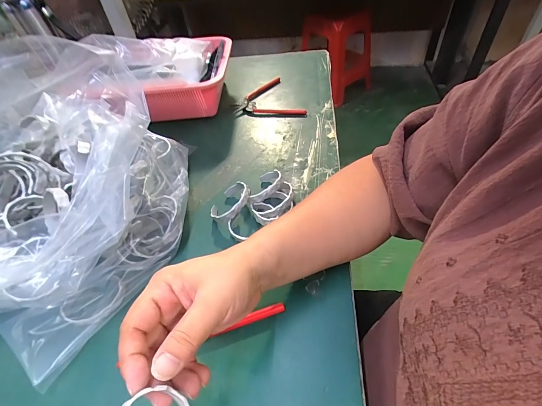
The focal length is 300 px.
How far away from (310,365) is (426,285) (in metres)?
0.13

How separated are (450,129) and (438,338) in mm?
151

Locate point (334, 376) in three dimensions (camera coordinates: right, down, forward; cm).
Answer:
(5.5, 15.0, 25.7)

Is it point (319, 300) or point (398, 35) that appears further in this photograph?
point (398, 35)

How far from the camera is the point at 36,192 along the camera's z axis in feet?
0.97

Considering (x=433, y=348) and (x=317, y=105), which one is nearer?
(x=433, y=348)

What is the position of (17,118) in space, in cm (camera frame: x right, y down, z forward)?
(-40.4, -13.5, 47.4)

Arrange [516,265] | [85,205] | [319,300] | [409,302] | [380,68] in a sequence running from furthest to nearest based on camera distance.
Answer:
[380,68] > [319,300] > [85,205] > [409,302] > [516,265]

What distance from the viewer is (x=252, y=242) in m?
0.25

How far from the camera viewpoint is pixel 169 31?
1667mm

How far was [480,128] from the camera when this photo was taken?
0.661 feet

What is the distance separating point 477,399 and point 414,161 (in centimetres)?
18.1

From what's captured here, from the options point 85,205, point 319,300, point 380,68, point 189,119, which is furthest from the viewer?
point 380,68

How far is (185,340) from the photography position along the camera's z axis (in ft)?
0.63

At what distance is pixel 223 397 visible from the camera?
255mm

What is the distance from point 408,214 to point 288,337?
16.0 cm

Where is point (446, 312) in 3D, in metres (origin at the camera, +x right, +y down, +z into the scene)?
(0.111, 0.070, 0.189)

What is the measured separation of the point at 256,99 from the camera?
1.909 feet

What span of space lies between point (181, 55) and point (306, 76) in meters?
0.26

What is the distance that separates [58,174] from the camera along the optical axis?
31.7 cm

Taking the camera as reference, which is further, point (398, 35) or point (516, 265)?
point (398, 35)

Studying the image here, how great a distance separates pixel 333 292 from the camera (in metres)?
0.31

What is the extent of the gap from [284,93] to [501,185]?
0.49m
